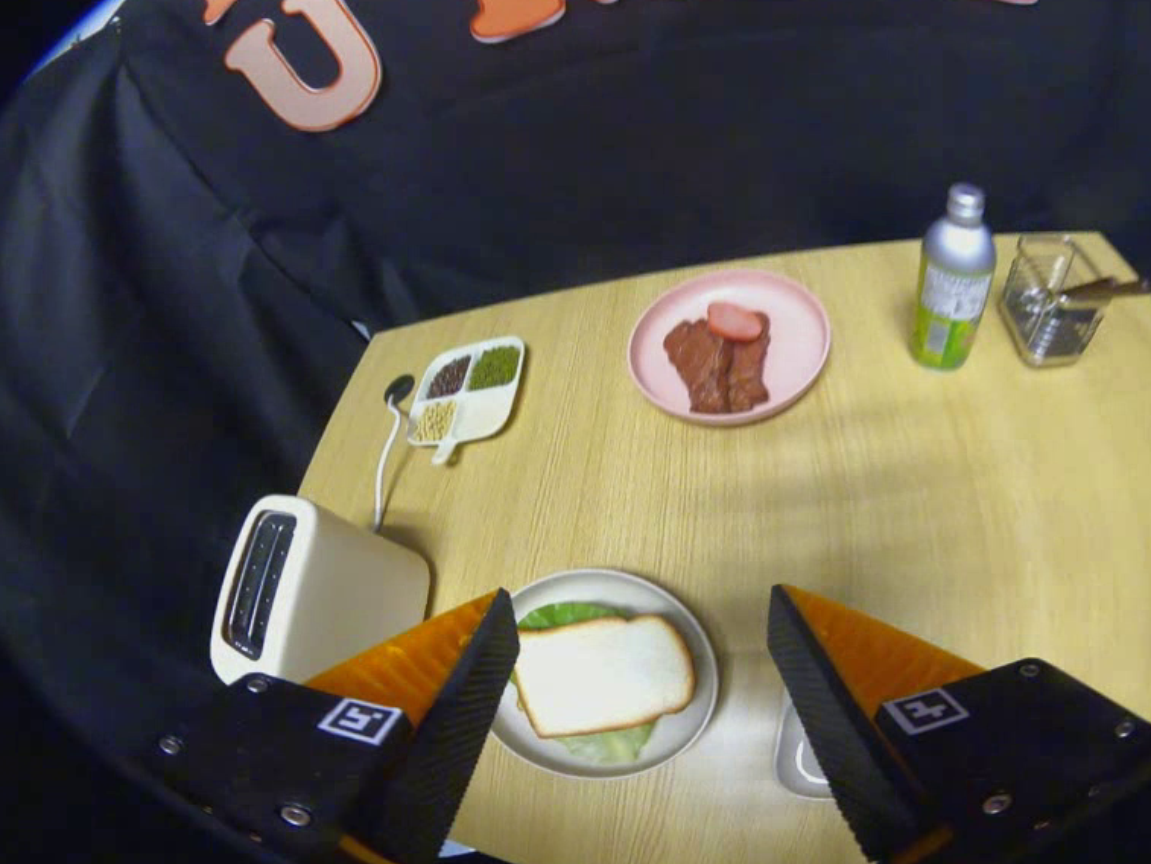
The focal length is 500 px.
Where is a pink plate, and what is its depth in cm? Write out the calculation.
Position in the image: (751, 289)
Edges: (628, 347), (829, 347)
Span in pixels = 829 - 628 = 201 px
Real span ≈ 21.5 cm
Distance from the camera = focal length · real span / span in pixels = 500 · 21.5 / 201 = 53.5 cm
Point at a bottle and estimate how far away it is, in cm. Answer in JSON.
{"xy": [961, 259], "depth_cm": 30.5}
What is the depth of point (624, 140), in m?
0.569
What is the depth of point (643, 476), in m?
0.458
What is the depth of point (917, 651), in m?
0.090
